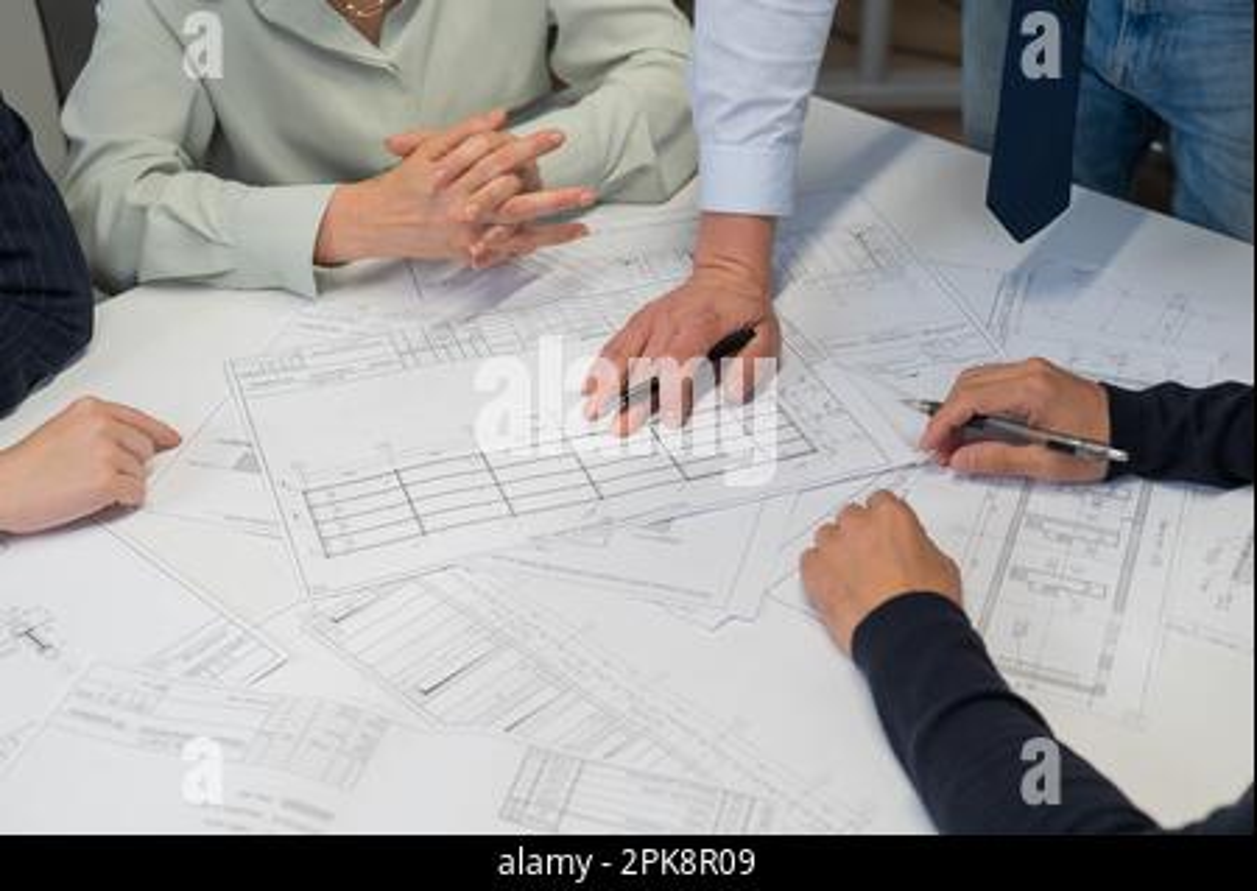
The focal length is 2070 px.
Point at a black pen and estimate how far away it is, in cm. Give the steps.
Position in the image: (1032, 434)
Edge pixels: (903, 403), (1129, 459)
Span in pixels = sqrt((1129 - 903)^2 + (459 - 403)^2) = 233 px
Real span: about 13.5 cm
Depth = focal length * real span / span in pixels = 2070 * 13.5 / 233 = 119.9 cm
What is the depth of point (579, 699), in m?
1.08
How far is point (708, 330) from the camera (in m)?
1.33
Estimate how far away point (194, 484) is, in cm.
123.4
